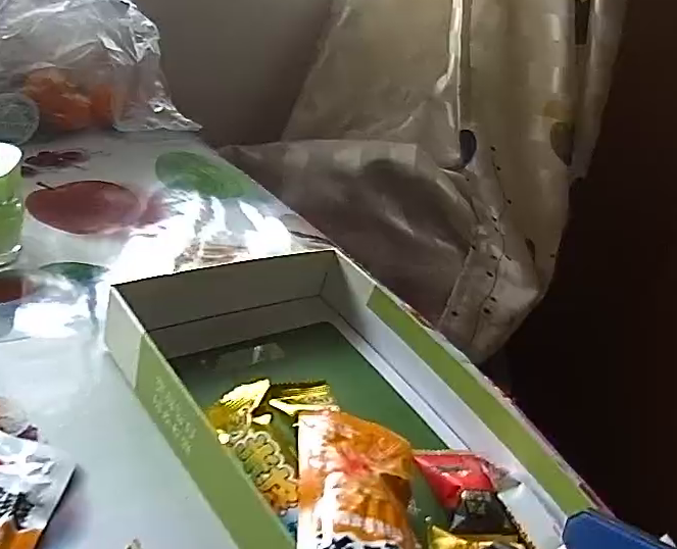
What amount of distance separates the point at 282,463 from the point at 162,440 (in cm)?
6.1

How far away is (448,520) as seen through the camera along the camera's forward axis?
27.0 centimetres

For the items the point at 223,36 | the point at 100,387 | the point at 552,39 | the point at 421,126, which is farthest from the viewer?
the point at 421,126

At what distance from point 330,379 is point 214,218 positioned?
17.1cm

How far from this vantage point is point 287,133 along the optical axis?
0.79m

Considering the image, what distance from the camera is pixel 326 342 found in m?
0.35

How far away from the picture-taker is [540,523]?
0.854 feet

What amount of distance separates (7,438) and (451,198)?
59.2 cm

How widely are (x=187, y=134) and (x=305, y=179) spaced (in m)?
0.18

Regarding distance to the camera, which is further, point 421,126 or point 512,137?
point 421,126

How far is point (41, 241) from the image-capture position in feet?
1.20

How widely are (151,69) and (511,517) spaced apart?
0.43m

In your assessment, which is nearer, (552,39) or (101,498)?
(101,498)

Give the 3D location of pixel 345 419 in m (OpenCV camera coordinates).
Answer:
(0.004, 0.063, 0.270)

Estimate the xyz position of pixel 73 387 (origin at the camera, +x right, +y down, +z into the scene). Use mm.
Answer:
(-123, 50, 270)

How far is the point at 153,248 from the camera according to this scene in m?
0.39

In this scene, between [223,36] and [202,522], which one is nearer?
[202,522]

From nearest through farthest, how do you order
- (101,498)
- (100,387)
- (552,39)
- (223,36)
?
(101,498), (100,387), (552,39), (223,36)

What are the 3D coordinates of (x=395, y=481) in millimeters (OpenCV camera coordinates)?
(25, 82, 246)

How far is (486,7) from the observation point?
26.19 inches

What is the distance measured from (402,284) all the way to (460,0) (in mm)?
338

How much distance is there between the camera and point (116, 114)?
497 mm

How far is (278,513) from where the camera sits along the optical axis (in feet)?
0.73
